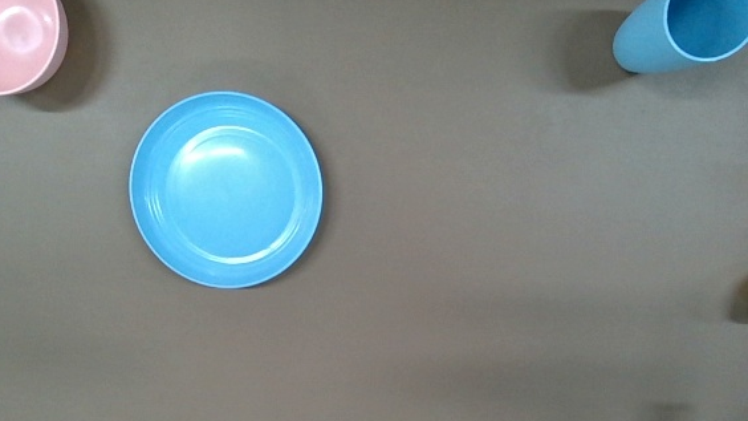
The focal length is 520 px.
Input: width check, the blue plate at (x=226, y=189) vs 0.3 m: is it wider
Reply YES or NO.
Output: NO
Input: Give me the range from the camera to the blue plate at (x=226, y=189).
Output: The blue plate at (x=226, y=189) sits about 21.3 in away.
